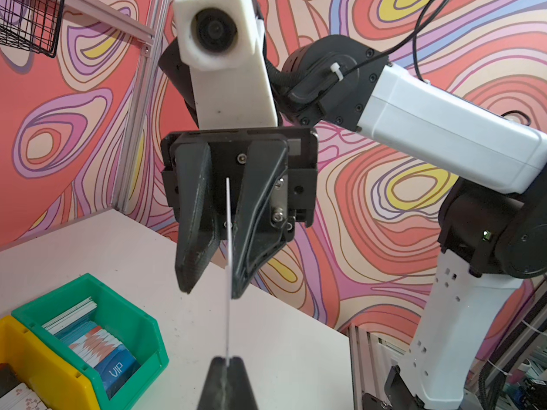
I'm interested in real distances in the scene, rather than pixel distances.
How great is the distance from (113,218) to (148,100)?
0.32 meters

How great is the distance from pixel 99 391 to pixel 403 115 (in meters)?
0.42

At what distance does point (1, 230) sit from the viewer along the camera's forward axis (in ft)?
1.66

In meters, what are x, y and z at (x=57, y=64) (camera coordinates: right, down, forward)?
(-0.423, -0.259, 0.514)

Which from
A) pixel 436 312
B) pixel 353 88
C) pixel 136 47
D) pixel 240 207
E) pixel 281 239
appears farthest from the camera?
pixel 136 47

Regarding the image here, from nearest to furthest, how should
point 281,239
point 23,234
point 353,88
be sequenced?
point 281,239 → point 353,88 → point 23,234

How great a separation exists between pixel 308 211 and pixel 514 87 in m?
0.62

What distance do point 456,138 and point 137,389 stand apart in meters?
0.45

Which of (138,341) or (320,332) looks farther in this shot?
(320,332)

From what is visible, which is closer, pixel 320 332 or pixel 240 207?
pixel 240 207

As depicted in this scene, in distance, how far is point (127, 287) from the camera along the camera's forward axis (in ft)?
1.81

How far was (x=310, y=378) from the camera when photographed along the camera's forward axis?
1.828ft

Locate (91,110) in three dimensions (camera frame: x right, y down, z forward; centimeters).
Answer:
(-43.3, -21.1, 63.5)

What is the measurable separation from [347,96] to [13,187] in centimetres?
62.8

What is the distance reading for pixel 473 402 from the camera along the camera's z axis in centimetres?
70.4

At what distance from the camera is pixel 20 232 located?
55.1 centimetres

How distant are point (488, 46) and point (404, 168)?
239 mm

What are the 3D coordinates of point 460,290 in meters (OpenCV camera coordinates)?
(0.207, 0.091, 0.371)

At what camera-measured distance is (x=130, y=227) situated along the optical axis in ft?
2.44

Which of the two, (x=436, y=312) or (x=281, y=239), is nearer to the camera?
(x=281, y=239)

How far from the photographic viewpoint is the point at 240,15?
0.14 meters

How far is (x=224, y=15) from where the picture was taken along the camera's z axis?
14.2 cm

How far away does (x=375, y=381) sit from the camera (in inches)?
24.77
